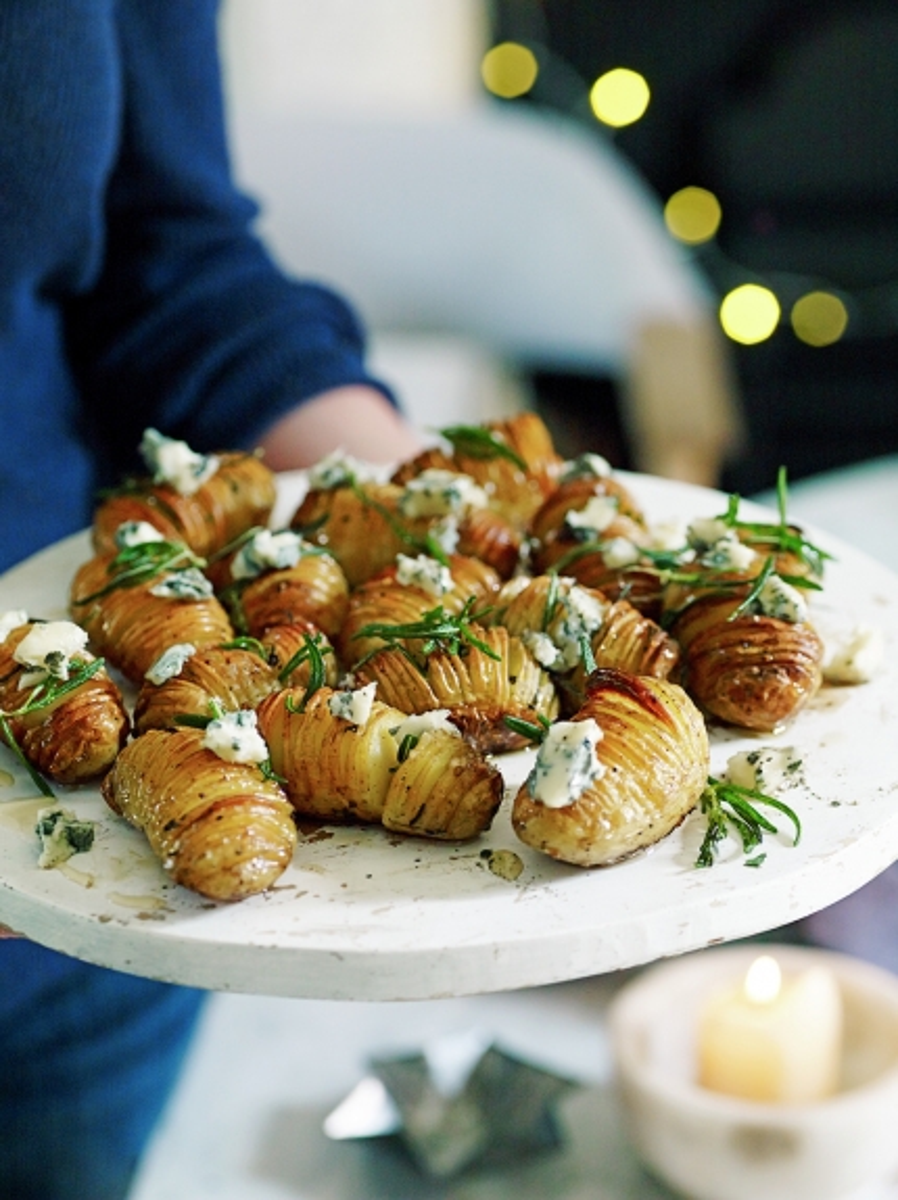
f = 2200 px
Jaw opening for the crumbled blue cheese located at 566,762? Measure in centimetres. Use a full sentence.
Measured across, the crumbled blue cheese located at 566,762 comes to 1.8 centimetres.
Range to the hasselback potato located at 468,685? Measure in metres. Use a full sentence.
The camera sees the hasselback potato located at 468,685 at a depth of 0.689 metres.
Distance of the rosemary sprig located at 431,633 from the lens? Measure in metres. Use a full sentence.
The z-distance from the camera to the rosemary sprig located at 431,633 is 0.698 metres.
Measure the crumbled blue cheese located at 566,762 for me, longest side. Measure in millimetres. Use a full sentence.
Tip to tip, the crumbled blue cheese located at 566,762 measures about 28 millimetres.
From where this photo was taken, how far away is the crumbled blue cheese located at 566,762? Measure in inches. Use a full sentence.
The camera is separated from the crumbled blue cheese located at 566,762 by 24.8 inches.
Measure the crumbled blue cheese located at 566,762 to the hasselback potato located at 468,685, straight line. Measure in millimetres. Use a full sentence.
As the crow flies, the crumbled blue cheese located at 566,762 to the hasselback potato located at 468,685 is 69 millimetres.
